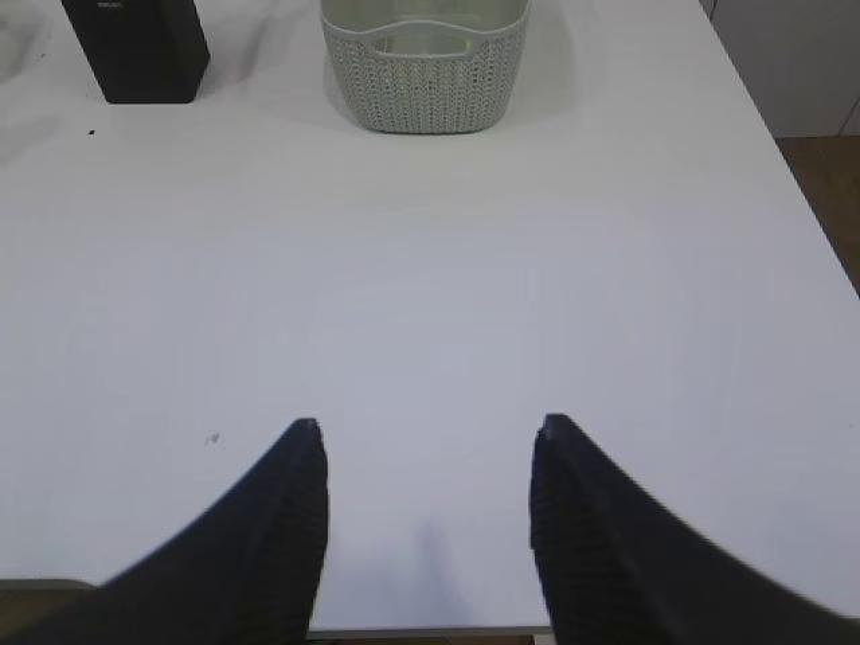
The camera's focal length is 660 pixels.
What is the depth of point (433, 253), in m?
0.45
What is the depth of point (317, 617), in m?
0.30
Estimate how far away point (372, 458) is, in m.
0.35
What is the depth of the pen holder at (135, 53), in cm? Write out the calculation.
Actual size ≈ 10.0 cm
Edges: (83, 52), (208, 52)
Apparent size = 208 - 83 = 125 px
Depth = focal length × actual size / apparent size = 660 × 10.0 / 125 = 52.8 cm
